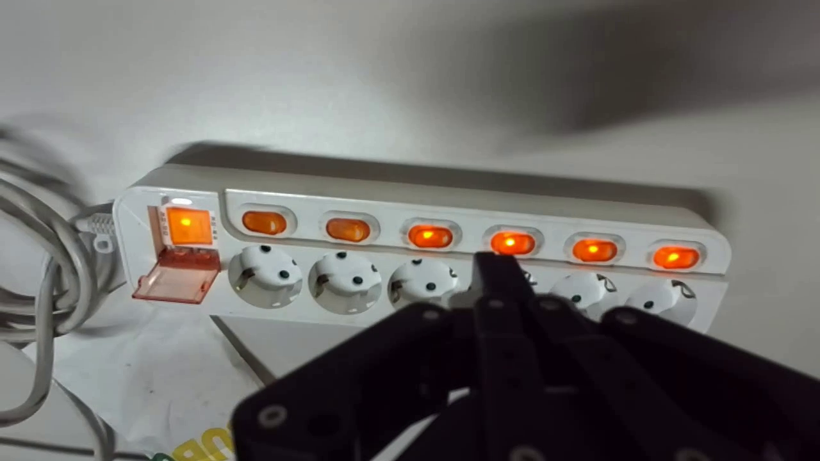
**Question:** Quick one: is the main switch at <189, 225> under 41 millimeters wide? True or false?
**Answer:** True.

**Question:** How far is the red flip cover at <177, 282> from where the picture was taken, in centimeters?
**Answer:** Roughly 23.6 centimeters.

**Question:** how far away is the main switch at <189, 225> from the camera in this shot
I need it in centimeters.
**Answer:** It's about 24.0 centimeters away.

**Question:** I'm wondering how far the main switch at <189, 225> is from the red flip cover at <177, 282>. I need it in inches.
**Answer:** I'd say 1.2 inches.

